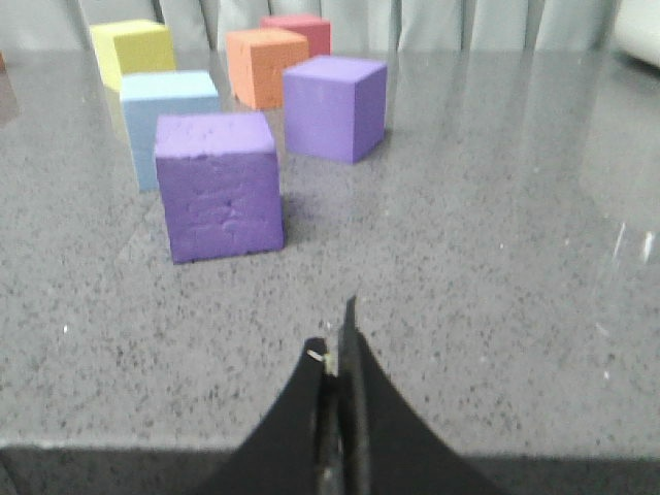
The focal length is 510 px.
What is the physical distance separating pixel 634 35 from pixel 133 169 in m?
0.565

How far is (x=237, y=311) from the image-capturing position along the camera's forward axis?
0.771 ft

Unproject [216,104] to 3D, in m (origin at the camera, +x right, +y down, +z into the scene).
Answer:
(-0.071, -0.084, 0.328)

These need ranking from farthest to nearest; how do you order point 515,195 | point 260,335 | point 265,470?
point 515,195 → point 260,335 → point 265,470

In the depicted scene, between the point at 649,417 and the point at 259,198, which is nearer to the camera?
the point at 649,417

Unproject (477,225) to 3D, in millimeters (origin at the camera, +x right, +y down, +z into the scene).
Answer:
(89, -6, 300)

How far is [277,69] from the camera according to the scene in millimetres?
483

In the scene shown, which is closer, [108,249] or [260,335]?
[260,335]

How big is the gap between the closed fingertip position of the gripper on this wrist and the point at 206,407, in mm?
92

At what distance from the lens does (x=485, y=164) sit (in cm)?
37.8

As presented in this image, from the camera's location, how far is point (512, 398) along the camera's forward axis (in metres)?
0.191

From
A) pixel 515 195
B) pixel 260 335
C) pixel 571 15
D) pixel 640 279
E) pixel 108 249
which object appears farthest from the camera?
pixel 571 15

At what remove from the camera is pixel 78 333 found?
223 millimetres

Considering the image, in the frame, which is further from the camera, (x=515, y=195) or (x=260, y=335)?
(x=515, y=195)

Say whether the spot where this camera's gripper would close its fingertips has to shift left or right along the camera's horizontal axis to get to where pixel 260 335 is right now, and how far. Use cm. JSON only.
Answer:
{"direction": "left", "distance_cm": 3.2}

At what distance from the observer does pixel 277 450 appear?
72 mm

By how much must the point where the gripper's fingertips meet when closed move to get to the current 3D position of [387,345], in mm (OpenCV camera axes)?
(23, 15, 99)

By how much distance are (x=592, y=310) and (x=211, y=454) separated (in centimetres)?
17.6

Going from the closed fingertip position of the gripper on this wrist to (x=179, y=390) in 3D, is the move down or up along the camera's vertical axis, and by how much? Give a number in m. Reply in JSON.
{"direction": "down", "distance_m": 0.027}

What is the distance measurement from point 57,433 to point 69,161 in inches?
10.32

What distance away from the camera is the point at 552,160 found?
0.383 m

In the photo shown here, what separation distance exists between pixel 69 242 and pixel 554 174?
31.7 centimetres

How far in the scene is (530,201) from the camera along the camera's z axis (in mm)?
326

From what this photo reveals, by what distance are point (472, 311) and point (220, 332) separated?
0.375 ft

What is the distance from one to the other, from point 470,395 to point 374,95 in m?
0.253

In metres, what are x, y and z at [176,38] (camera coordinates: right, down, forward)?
(-0.211, -0.277, 0.720)

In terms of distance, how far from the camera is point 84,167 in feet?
1.238
